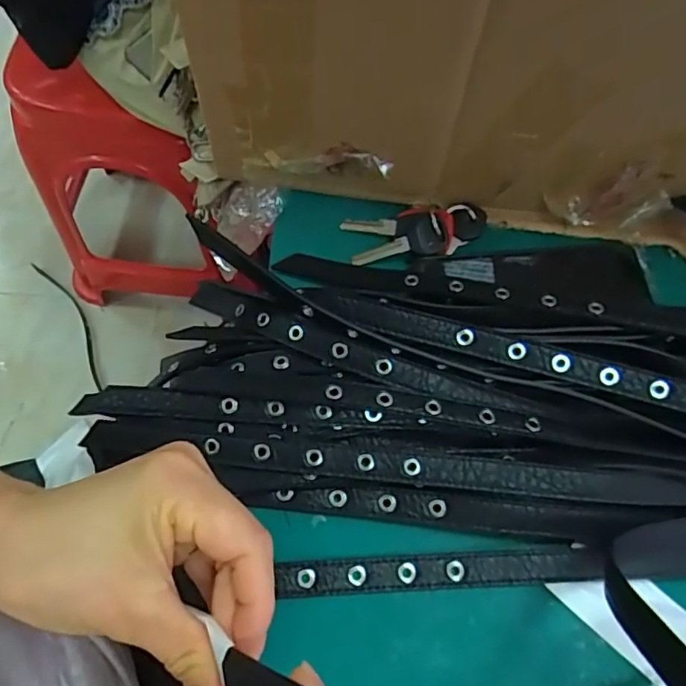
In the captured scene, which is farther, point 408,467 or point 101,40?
point 101,40

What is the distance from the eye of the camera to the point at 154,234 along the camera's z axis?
1.288 m

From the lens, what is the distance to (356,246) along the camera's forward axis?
16.65 inches

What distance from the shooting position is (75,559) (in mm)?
209

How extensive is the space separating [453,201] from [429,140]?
0.053m

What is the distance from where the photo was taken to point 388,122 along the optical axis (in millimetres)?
374

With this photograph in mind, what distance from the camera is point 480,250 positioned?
1.377 feet

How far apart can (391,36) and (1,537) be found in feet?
1.006

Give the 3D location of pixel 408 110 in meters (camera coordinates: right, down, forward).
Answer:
(0.042, -0.148, 0.366)

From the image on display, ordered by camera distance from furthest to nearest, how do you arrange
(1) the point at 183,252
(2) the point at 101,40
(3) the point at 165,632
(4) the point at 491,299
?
1. (1) the point at 183,252
2. (2) the point at 101,40
3. (4) the point at 491,299
4. (3) the point at 165,632

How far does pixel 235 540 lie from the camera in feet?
0.702

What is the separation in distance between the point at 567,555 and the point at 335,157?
11.45 inches

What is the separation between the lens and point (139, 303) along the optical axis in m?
1.139

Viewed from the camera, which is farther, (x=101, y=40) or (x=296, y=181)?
(x=101, y=40)

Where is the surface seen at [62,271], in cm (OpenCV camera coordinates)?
(-55.6, -14.1, 114.1)

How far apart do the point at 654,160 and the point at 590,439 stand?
180mm

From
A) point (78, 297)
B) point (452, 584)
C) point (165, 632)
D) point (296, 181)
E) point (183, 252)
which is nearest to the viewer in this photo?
point (165, 632)

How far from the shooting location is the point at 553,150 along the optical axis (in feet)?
1.208

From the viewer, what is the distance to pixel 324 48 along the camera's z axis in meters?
0.330

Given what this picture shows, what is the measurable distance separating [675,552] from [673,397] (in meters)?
0.089

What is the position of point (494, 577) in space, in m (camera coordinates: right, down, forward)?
(0.088, 0.135, 0.332)

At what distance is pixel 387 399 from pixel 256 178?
20.2 cm

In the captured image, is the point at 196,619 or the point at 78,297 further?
the point at 78,297
